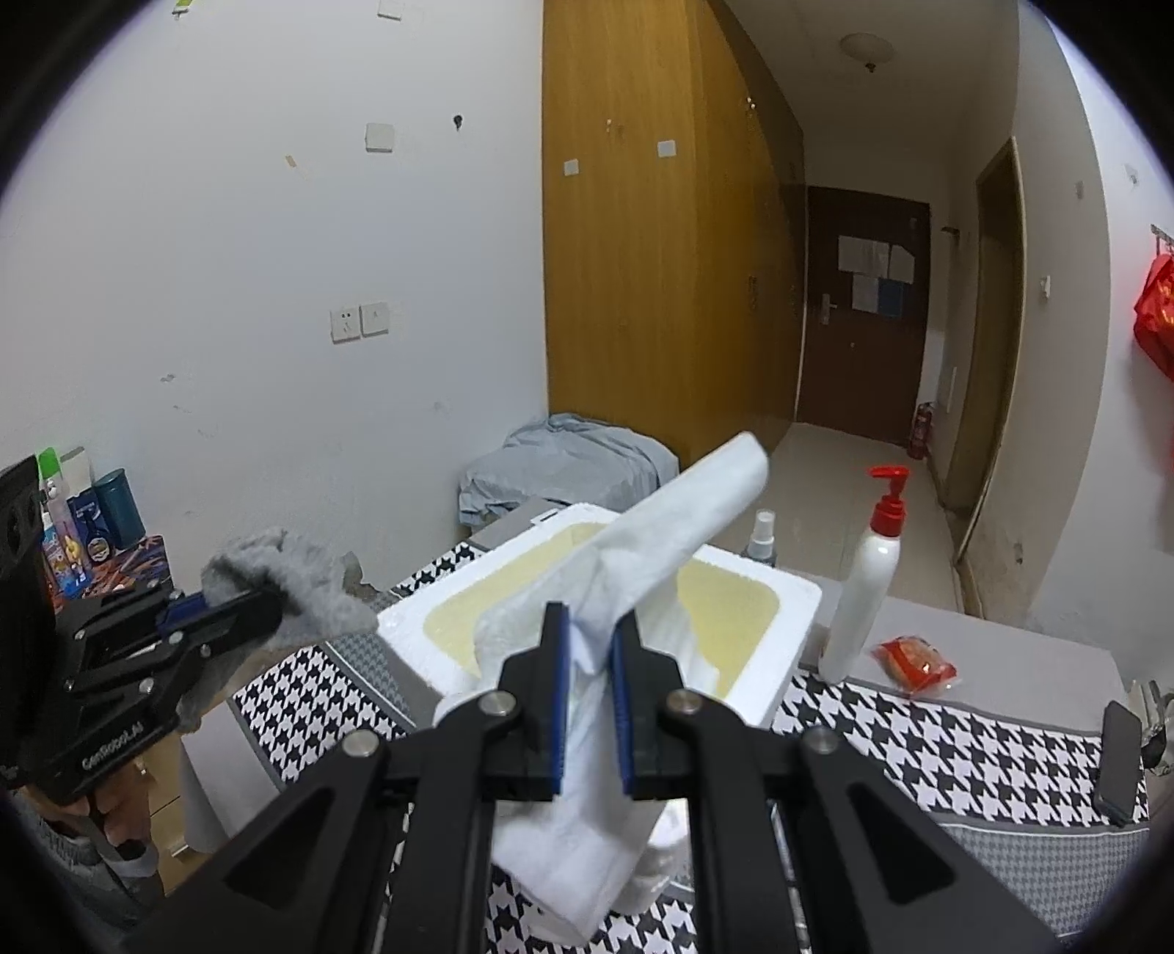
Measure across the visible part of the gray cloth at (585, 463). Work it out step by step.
True size ≈ 67.6 cm
Endpoints: (463, 476), (672, 454)
Apparent size = sqrt((672 - 463)^2 + (476 - 454)^2) = 210 px
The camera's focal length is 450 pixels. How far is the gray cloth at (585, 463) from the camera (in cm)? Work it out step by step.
Depth = focal length * true size / apparent size = 450 * 67.6 / 210 = 144.9 cm
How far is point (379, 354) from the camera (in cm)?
107.4
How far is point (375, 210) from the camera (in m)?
0.90
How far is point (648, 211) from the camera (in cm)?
120.4
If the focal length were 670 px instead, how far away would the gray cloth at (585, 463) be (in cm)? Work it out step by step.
Depth = focal length * true size / apparent size = 670 * 67.6 / 210 = 215.7 cm
